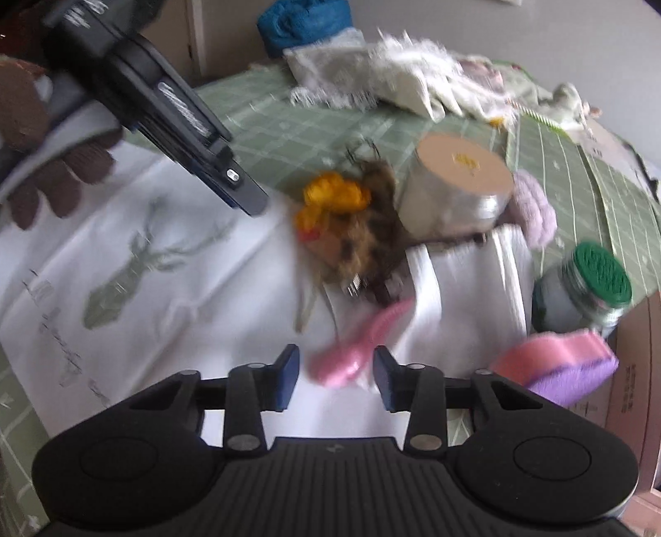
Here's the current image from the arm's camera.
1. I'm trying to tell which is farther from the camera, point (387, 206) or point (354, 527).
Point (387, 206).
2. I'd like the distance from the camera to point (177, 291).
~216 millimetres.
3. Tell me how far into the scene point (446, 344) sits, measured from the camera.
~202 millimetres.
4. Please tell me the depth of point (107, 230) as seen from the camera.
~253 millimetres.
5. How far does point (228, 257) lie from the point of view of this shot?
~239 millimetres.
